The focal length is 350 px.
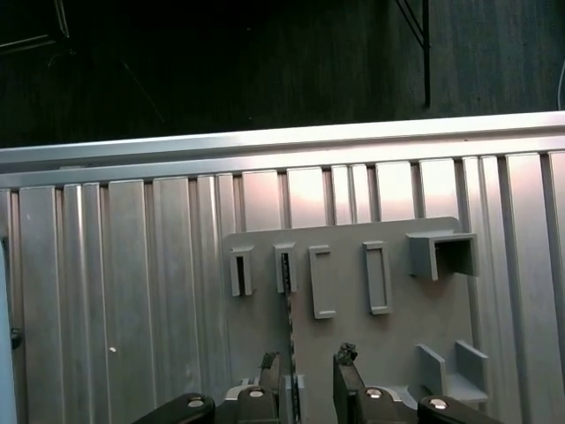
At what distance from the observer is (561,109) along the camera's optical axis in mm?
1163

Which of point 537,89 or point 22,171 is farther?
point 537,89

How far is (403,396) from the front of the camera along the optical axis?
0.284 metres

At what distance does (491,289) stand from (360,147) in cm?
17.2

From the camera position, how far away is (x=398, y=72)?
1.164m

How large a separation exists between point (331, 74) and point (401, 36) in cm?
27.6

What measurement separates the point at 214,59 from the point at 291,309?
1075mm

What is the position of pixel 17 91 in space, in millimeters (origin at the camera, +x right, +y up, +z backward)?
(-885, 420, -1160)

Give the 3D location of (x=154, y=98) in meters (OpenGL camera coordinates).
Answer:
(-0.421, 0.391, -1.152)

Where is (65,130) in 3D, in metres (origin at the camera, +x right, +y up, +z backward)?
(-0.716, 0.287, -1.153)

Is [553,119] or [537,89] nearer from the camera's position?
[553,119]

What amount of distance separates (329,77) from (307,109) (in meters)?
0.135

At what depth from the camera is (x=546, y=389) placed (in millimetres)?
306

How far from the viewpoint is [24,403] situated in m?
0.299

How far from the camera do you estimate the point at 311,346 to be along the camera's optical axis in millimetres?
298

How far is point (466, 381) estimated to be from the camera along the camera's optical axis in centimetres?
28.0

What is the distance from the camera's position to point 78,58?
1.157 metres

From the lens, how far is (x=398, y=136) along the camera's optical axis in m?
0.313

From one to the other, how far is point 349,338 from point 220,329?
0.364ft

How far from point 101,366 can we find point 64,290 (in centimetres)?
7.4

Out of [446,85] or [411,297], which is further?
[446,85]
